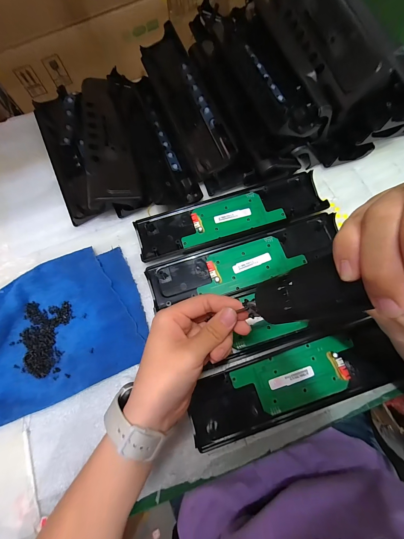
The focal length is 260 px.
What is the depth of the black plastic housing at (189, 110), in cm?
36.8
